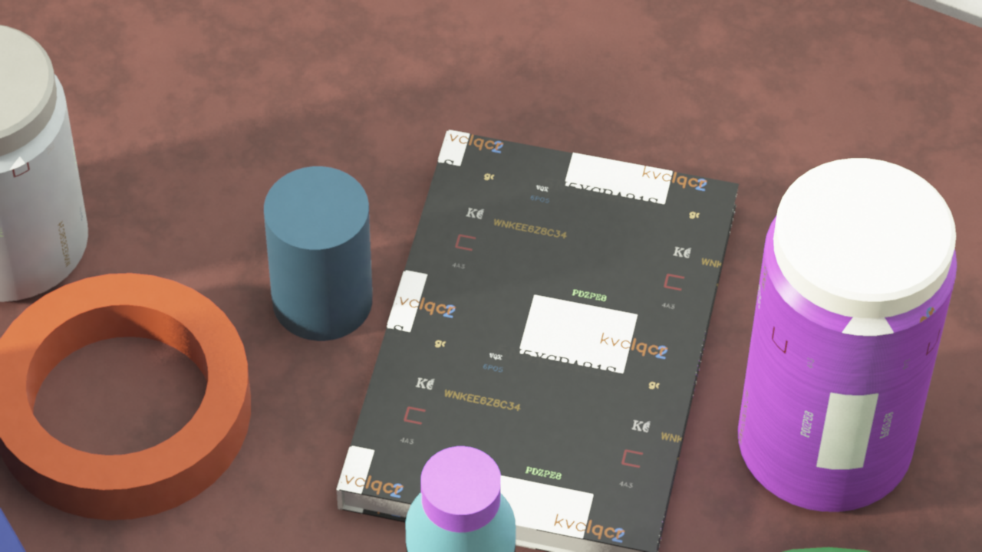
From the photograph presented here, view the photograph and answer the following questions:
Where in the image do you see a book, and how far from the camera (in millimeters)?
(547,340), 1207 millimeters

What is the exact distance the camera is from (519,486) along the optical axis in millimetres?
1164

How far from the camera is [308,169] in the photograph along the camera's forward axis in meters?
1.196

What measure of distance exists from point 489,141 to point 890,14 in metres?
0.211

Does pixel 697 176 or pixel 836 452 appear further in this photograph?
pixel 697 176

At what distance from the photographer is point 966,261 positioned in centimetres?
125.4

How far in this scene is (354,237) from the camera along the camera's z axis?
117.7cm

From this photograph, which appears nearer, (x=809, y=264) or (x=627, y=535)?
(x=809, y=264)

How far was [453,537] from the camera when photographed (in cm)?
106.5

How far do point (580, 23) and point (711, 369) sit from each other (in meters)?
0.203

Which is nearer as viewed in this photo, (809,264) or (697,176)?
(809,264)

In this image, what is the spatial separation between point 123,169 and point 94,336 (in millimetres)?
95

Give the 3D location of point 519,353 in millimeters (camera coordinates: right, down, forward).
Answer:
(12, 33, 1203)

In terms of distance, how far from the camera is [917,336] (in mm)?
1079

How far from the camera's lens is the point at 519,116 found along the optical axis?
4.266ft

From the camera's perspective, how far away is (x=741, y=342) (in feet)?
4.026

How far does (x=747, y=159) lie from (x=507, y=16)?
0.138m

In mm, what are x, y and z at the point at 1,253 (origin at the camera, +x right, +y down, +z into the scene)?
(-208, -10, 1201)
